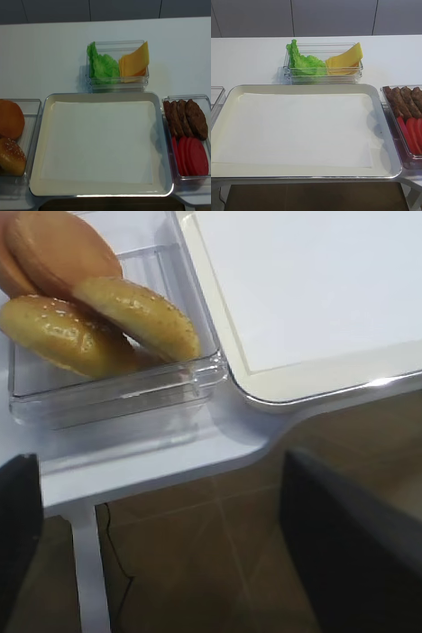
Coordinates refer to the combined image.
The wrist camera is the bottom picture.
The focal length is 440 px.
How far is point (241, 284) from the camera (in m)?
0.377
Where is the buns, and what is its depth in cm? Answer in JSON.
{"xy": [128, 315], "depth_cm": 25.2}
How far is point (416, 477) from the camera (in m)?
1.144
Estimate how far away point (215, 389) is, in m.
0.320
